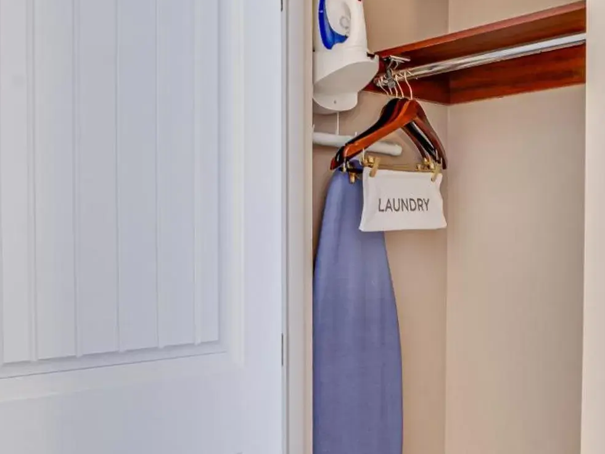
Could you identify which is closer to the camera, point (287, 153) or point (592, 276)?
point (592, 276)

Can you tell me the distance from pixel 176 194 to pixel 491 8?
1.10 metres

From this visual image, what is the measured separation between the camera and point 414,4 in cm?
212

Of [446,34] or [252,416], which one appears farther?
[446,34]

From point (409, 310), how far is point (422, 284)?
3.4 inches

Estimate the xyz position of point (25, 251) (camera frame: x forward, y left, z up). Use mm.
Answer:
(1300, 424, -44)

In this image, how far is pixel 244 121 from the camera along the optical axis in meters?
1.57

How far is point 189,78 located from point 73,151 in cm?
26

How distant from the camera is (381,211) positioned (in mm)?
1875

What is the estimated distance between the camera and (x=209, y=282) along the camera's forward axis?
4.94 ft

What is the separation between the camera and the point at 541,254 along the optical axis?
1.92 metres

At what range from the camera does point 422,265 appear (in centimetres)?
212

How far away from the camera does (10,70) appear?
4.26 ft

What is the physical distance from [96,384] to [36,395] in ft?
0.32

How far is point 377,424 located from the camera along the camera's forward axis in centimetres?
194

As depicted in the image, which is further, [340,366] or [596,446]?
[340,366]

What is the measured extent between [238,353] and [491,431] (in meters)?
0.86

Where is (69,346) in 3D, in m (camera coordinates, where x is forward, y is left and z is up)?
(1.33, 0.37, -0.20)

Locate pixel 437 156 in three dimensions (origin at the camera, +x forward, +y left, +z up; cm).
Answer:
(203, -36, 19)

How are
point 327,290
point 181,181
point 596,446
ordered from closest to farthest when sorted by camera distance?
1. point 596,446
2. point 181,181
3. point 327,290

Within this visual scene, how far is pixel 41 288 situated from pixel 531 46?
114 cm

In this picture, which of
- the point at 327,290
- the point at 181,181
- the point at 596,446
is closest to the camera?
the point at 596,446

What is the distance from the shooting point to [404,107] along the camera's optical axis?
6.39ft
